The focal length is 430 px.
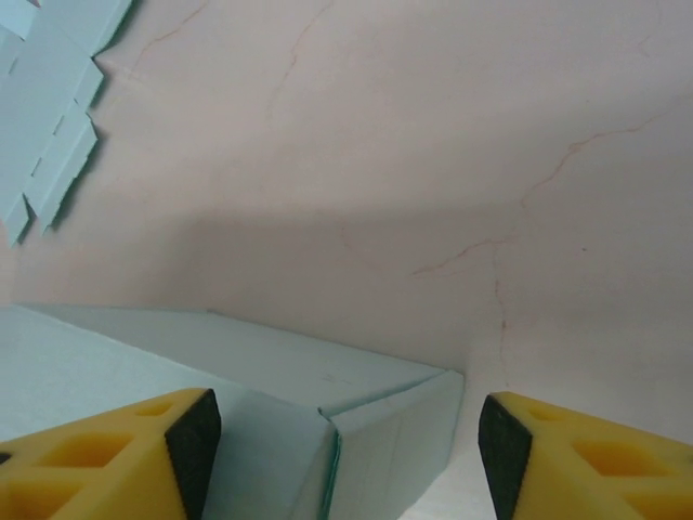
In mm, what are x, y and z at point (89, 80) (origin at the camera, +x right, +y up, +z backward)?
(-220, 154, -363)

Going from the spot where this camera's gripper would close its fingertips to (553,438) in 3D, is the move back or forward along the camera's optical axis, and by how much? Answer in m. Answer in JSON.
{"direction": "back", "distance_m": 0.025}

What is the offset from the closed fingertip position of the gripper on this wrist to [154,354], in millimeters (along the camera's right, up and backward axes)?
(-57, 6, -30)

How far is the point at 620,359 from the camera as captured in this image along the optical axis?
0.490ft

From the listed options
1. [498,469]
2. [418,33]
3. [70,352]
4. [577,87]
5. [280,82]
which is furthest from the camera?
[280,82]

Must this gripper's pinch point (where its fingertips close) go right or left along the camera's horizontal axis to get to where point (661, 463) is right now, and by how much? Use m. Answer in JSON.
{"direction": "right", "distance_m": 0.045}

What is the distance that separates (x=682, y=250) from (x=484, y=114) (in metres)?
0.093

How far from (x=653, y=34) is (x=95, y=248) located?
0.354 m

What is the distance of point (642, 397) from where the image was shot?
0.145 meters

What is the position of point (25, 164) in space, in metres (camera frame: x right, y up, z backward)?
(-0.301, 0.091, -0.397)

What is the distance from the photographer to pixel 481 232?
18.1 cm

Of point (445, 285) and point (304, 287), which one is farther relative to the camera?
point (304, 287)

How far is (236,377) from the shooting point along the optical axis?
0.363ft

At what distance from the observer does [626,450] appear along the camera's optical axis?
68 millimetres

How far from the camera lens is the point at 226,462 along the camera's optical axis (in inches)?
3.71

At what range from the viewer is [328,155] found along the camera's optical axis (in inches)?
8.93

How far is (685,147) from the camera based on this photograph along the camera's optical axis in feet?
0.492

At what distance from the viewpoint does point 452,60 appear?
7.88 inches

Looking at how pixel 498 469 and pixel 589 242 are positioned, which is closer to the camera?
pixel 498 469

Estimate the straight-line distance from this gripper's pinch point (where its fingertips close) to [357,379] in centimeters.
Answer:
4.4

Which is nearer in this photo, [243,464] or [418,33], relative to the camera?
[243,464]

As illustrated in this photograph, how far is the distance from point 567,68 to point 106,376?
20.6 cm

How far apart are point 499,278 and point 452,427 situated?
0.063m

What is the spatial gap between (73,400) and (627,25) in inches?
9.52

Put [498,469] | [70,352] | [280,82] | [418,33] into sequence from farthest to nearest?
[280,82] → [418,33] → [70,352] → [498,469]

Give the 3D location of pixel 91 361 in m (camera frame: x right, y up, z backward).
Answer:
(-0.081, -0.032, -0.135)

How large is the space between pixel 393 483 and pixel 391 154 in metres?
0.144
